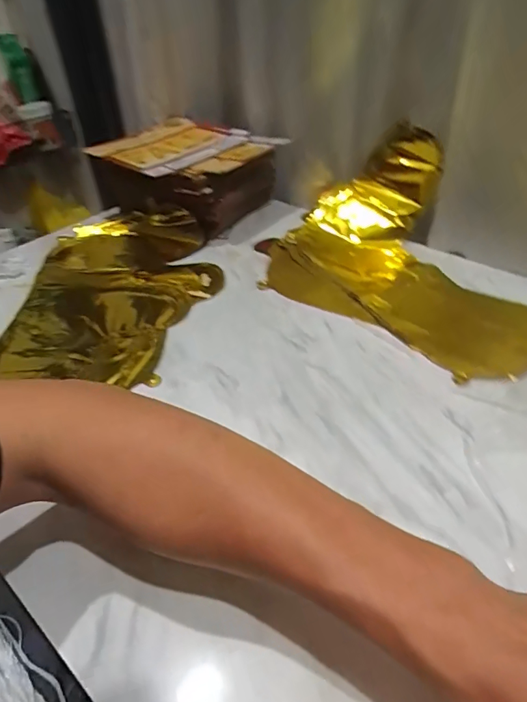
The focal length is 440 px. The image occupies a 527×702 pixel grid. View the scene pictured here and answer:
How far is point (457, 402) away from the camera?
1.335 feet

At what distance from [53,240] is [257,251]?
0.992 ft

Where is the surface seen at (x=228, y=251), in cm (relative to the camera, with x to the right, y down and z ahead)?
(-4.9, -14.1, 62.5)

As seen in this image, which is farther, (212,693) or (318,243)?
(318,243)

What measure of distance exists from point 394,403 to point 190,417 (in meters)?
0.220

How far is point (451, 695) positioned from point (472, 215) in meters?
0.521

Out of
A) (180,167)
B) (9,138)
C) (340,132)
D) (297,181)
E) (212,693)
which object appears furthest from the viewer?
(9,138)

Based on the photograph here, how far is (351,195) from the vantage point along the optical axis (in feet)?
2.144

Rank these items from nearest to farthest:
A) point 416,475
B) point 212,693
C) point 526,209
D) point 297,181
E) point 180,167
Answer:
point 212,693, point 416,475, point 526,209, point 180,167, point 297,181

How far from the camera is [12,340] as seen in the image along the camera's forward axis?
495 millimetres

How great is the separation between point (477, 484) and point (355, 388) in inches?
5.12

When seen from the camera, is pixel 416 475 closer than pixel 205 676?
No

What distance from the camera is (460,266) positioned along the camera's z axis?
600 millimetres

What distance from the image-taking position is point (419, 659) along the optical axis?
0.611 ft

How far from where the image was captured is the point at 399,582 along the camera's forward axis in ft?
0.656

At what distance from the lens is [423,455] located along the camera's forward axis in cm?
36.0

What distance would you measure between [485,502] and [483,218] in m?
0.372

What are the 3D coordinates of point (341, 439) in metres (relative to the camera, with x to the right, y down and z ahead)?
(0.067, 0.076, 0.377)

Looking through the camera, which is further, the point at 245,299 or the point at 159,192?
the point at 159,192

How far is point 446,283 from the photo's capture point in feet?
1.717

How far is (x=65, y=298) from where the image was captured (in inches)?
21.91

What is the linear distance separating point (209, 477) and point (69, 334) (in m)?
0.350

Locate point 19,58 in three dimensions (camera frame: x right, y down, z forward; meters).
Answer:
(-0.534, -0.642, 0.967)
